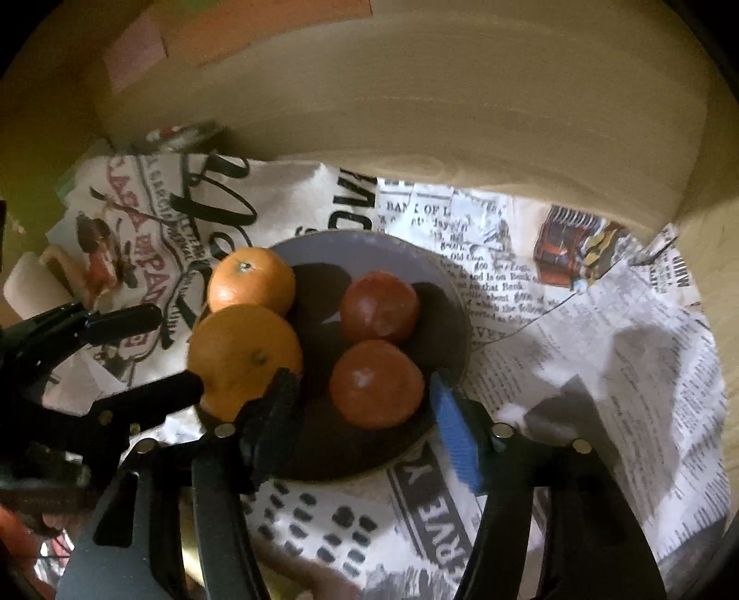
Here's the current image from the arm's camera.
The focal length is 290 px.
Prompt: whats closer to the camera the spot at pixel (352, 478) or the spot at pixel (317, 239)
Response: The spot at pixel (352, 478)

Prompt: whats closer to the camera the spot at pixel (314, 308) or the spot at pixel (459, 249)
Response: The spot at pixel (314, 308)

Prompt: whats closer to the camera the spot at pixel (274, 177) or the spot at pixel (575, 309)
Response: The spot at pixel (575, 309)

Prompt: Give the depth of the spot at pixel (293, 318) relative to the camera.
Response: ~20.7 cm

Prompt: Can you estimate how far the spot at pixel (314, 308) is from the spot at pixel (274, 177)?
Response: ~12.6 cm

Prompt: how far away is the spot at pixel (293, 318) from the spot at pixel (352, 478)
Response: ~12.2 cm

